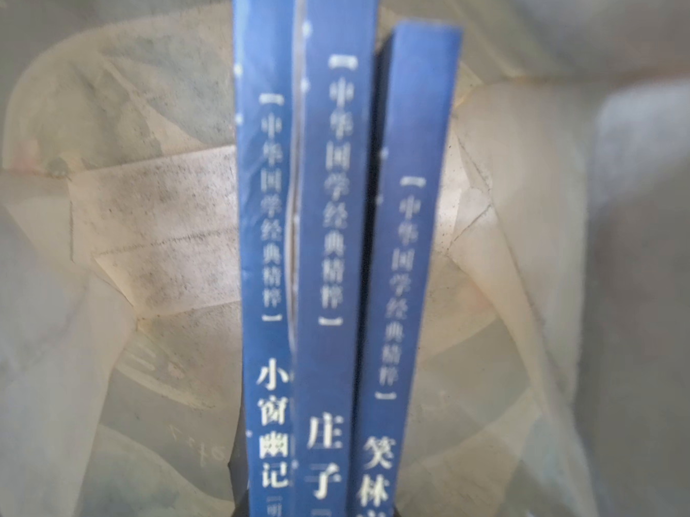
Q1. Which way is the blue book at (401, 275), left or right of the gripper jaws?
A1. Right

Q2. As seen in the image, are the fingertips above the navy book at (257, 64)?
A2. No

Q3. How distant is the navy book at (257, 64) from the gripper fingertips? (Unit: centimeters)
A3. Around 9.4 cm

